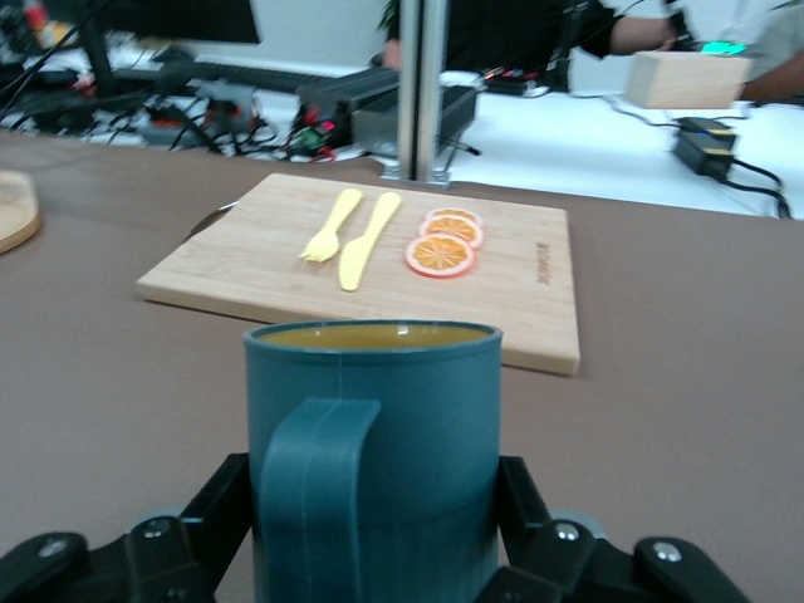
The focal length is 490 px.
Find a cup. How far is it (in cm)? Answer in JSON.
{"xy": [374, 413], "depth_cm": 10.6}
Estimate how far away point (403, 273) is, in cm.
39.2
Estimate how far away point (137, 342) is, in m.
0.34
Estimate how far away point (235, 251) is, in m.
0.41
